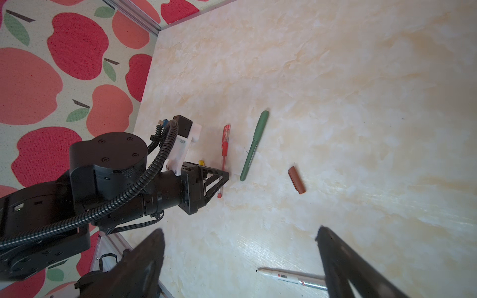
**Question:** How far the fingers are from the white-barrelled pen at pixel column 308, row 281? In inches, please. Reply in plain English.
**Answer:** The distance separating the white-barrelled pen at pixel column 308, row 281 from the fingertips is 8.8 inches.

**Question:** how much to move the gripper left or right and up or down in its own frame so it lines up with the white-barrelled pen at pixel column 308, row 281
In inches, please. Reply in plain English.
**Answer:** In the end effector's frame, pointing the fingers straight at the white-barrelled pen at pixel column 308, row 281 calls for a shift of 3.9 inches right and 7.4 inches down.

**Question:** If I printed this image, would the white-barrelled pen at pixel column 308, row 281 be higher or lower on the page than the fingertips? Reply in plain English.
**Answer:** In the image, the white-barrelled pen at pixel column 308, row 281 appears lower than the fingertips.

